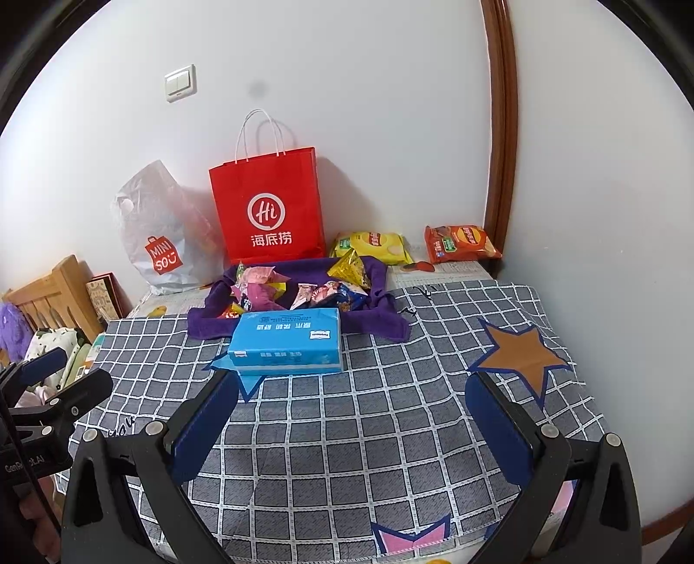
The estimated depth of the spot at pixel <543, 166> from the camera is 434 millimeters.
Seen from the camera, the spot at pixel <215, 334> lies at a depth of 419 millimeters.
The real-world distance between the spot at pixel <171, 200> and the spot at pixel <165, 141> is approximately 213 millimeters.
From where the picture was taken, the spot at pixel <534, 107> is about 391 millimeters away.
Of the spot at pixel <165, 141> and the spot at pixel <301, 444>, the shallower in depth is the spot at pixel <301, 444>.
